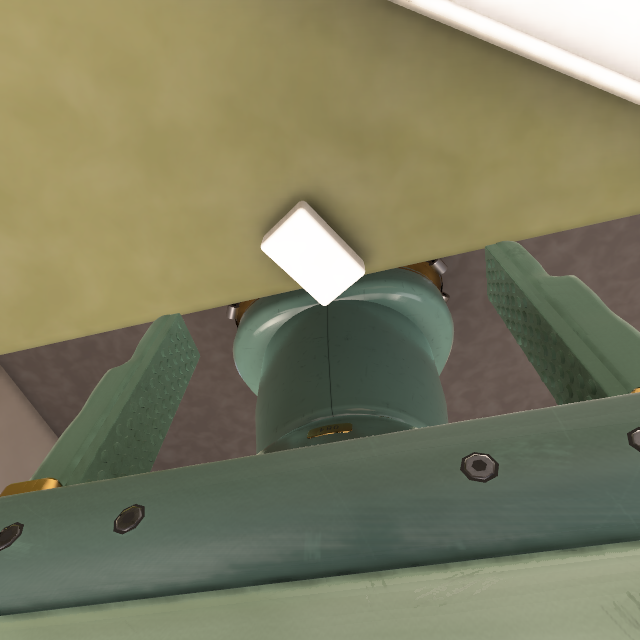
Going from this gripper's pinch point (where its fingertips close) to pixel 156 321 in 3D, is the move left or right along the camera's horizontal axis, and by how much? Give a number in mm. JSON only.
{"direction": "left", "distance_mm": 61}

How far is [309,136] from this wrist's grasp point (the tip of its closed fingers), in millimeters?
122

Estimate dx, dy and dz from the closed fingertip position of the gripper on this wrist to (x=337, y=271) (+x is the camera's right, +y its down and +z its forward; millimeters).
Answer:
(6, -23, 100)

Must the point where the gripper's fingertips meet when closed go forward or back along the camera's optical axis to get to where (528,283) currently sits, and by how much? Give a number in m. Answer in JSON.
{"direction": "back", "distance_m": 0.038}

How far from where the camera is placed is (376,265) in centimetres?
27.1

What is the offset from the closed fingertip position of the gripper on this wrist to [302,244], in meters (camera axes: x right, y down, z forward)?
(-0.014, -0.037, 0.092)

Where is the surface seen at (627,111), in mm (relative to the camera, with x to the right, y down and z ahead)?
(159, -108, 223)

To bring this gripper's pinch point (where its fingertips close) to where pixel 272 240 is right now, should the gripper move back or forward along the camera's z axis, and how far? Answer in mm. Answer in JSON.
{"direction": "forward", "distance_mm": 91}

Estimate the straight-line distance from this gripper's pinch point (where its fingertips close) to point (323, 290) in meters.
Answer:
0.108

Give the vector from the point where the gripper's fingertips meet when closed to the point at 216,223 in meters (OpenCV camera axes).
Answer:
(-0.065, -0.052, 0.105)

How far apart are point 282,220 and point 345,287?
54mm

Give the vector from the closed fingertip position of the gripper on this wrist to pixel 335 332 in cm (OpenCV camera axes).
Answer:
(2.3, 2.7, 59.1)

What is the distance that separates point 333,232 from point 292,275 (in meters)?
0.035

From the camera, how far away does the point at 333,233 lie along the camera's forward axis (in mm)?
251

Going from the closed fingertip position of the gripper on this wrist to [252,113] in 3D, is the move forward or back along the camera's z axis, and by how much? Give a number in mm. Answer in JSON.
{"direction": "forward", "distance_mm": 74}

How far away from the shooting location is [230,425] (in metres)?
1.365

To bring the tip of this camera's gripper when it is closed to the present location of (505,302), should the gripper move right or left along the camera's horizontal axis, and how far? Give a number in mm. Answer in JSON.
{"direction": "right", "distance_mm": 50}

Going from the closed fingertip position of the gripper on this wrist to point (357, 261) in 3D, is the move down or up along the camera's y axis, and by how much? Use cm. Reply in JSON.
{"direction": "up", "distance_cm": 2.9}

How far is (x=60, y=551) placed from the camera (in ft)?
0.203

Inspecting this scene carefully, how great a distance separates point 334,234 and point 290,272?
3.4 centimetres
